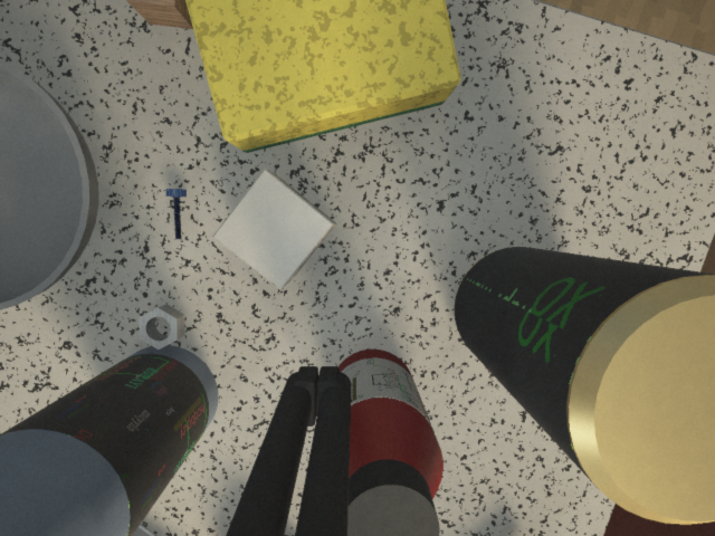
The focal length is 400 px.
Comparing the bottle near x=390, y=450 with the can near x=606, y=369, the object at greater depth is the bottle.
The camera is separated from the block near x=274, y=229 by 174 mm.
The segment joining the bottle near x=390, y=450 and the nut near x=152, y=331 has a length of 145 mm.
